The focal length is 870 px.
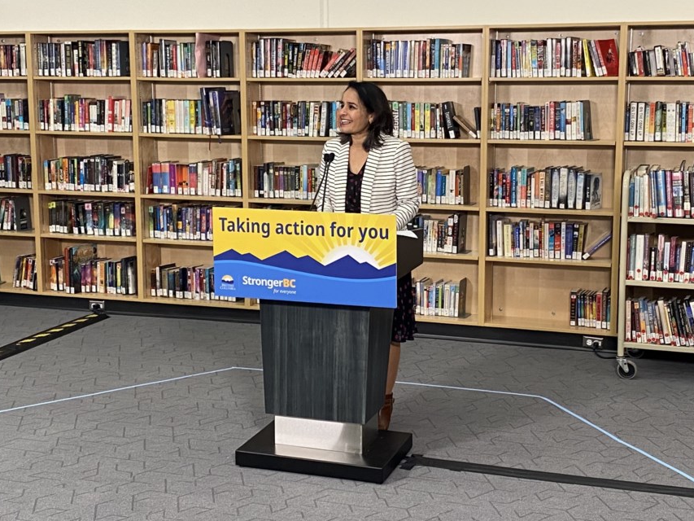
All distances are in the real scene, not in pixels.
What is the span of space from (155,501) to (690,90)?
173 inches

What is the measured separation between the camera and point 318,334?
387cm

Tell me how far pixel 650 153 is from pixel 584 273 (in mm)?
956

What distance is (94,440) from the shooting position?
172 inches

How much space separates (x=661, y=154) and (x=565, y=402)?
208cm

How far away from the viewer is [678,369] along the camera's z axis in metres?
5.58

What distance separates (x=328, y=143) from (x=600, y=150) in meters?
2.61

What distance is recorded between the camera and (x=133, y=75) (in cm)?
684

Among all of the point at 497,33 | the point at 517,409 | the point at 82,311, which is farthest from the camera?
the point at 82,311

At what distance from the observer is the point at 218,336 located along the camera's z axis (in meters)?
6.45

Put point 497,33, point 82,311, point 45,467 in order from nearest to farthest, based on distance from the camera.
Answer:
point 45,467 → point 497,33 → point 82,311

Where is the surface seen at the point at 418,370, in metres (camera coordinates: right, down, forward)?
(0.46, 0.71, 5.59)

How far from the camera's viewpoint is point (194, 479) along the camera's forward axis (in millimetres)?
3864

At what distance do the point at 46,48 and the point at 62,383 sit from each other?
3.11 metres

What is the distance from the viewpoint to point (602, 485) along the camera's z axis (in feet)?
12.4

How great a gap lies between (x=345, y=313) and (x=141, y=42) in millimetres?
3987

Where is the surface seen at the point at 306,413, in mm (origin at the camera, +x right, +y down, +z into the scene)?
(-185, 697, 3953)

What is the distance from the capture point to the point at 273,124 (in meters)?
6.63

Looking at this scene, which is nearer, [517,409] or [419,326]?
[517,409]

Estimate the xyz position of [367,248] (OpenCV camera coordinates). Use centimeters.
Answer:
(8, -5, 361)

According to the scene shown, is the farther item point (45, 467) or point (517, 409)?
point (517, 409)

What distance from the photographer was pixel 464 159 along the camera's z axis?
6.46 meters
